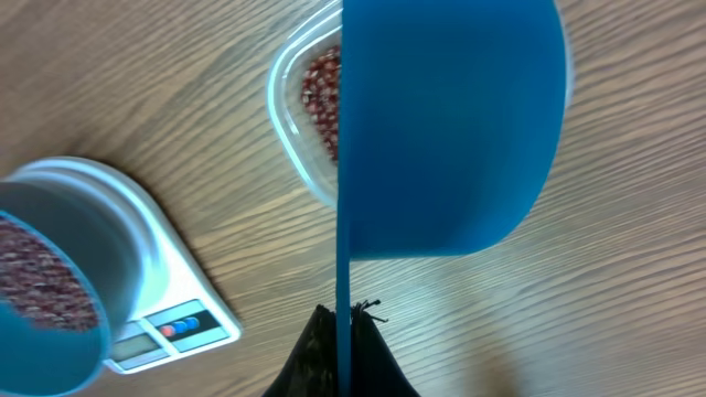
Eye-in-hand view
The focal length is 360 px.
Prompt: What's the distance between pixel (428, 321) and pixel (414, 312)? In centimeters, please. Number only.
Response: 1.7

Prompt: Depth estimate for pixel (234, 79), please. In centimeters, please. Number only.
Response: 27.2

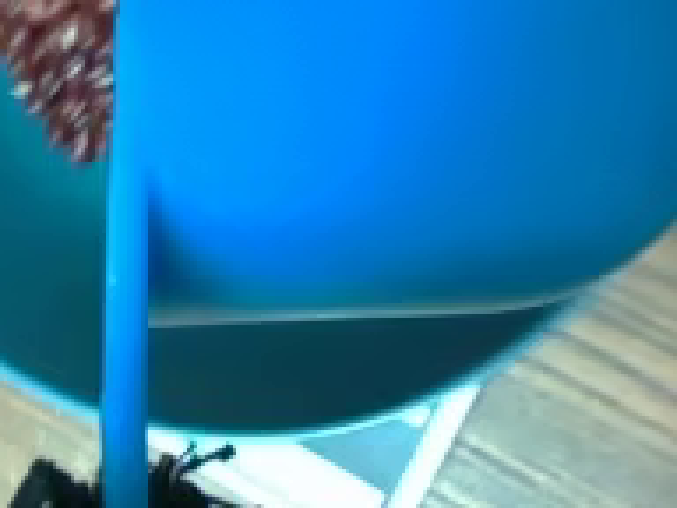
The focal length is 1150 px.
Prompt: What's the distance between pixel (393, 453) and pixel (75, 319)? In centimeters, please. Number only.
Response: 9.8

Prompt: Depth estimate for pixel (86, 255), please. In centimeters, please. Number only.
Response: 23.0

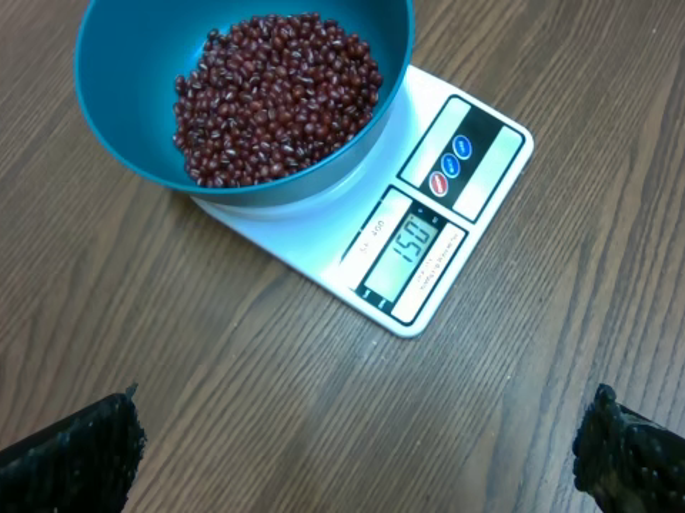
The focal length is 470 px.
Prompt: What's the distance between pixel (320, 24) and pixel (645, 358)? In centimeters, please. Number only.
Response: 27.4

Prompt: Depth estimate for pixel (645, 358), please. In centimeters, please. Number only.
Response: 25.3

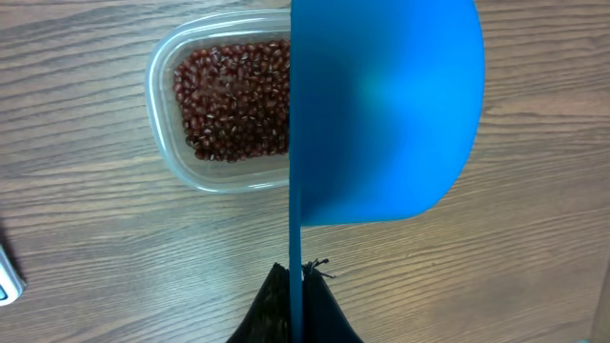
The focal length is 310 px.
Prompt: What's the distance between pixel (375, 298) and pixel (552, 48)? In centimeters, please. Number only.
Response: 35.1

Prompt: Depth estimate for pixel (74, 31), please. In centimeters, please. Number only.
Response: 23.3

